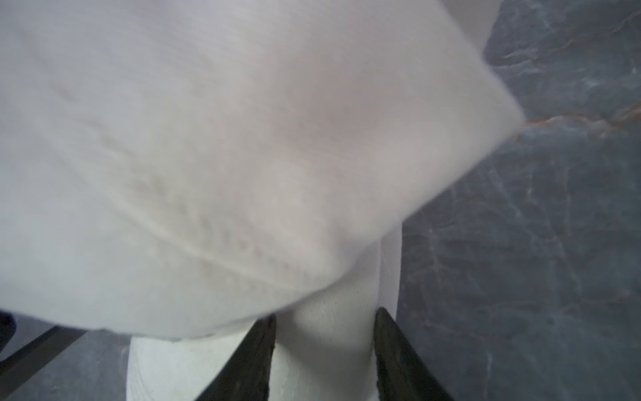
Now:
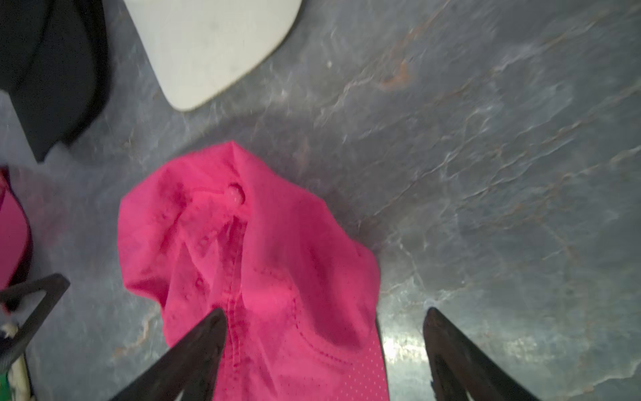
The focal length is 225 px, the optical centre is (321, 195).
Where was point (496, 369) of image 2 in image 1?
on the gripper
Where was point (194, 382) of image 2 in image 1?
on the gripper
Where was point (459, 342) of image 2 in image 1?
on the gripper
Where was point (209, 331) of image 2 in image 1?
on the gripper
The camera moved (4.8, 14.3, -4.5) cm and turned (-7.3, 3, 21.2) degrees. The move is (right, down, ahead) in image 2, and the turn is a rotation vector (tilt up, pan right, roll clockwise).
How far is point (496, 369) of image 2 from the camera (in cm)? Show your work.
In image 1: it moves with the camera, so can't triangulate
Estimated depth ~ 6.4 cm
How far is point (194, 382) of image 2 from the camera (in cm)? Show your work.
In image 1: it moves with the camera, so can't triangulate
Estimated depth ~ 7.9 cm
